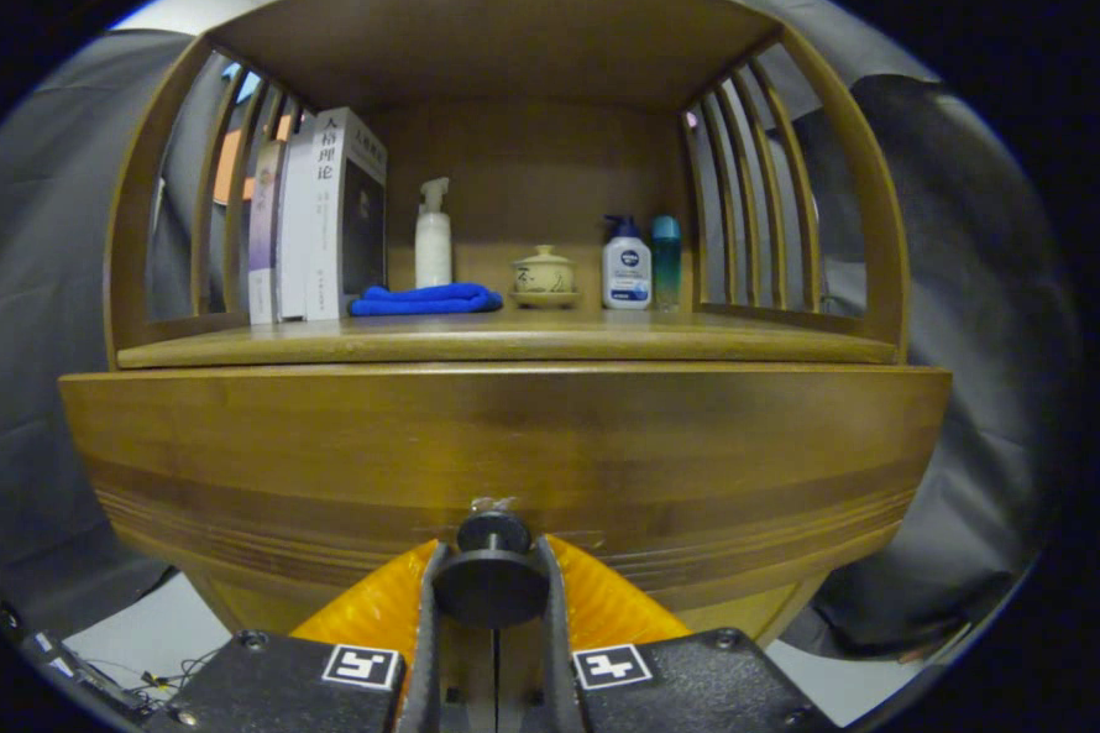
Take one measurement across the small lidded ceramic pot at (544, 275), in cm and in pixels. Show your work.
Actual size ≈ 6.9 cm
Opposite edges: (513, 276), (575, 276)
Size in pixels = 575 - 513 = 62 px
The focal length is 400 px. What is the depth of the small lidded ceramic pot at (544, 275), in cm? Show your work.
Depth = focal length * actual size / size in pixels = 400 * 6.9 / 62 = 44.5 cm
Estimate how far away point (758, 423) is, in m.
0.129
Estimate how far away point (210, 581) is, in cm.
16.2
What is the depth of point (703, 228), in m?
0.431
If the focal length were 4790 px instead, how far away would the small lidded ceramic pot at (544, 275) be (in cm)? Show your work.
Depth = focal length * actual size / size in pixels = 4790 * 6.9 / 62 = 533.1 cm
